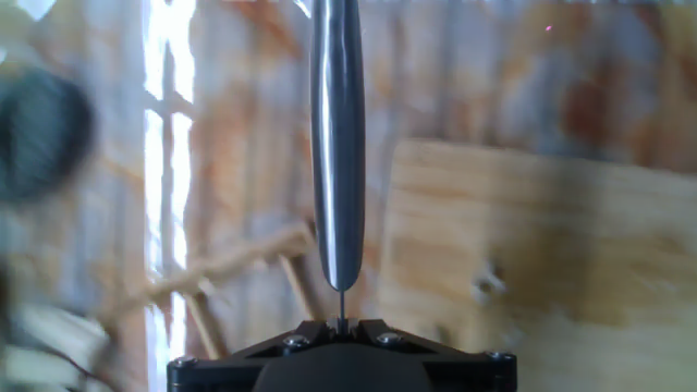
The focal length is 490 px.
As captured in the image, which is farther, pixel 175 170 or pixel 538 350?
pixel 175 170

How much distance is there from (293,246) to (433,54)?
199 millimetres

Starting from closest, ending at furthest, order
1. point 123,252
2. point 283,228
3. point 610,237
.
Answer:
1. point 610,237
2. point 283,228
3. point 123,252

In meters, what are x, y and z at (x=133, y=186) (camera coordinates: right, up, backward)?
(-0.203, 0.005, -0.459)

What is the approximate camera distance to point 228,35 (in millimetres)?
424

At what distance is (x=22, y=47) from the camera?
465 mm

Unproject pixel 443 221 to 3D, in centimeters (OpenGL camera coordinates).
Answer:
(7.4, -2.4, -39.3)

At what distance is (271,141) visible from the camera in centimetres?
42.8

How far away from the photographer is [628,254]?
1.179 feet

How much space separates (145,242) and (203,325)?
0.311ft

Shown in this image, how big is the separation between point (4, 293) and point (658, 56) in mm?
602

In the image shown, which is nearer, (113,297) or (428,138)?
(428,138)

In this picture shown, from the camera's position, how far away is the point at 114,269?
0.47 meters

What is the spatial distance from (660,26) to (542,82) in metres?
0.09

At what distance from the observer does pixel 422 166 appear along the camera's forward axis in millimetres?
399

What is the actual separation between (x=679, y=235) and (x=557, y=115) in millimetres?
120

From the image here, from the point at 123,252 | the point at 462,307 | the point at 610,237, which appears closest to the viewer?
the point at 610,237

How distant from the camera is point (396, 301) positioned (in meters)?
0.41

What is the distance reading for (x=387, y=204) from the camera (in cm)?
40.8

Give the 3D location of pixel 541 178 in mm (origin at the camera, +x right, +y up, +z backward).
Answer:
(143, 10, -371)

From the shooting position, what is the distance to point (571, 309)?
37.5 centimetres

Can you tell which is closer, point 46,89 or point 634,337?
point 634,337

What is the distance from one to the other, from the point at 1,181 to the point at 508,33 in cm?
46.5
